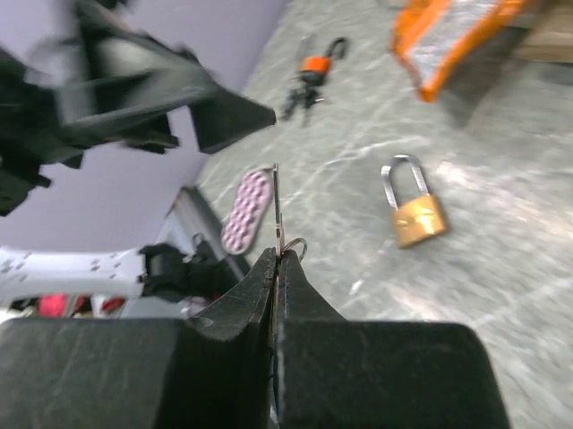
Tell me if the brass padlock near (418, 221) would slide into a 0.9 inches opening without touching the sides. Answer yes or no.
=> no
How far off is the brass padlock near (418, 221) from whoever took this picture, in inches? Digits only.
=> 15.2
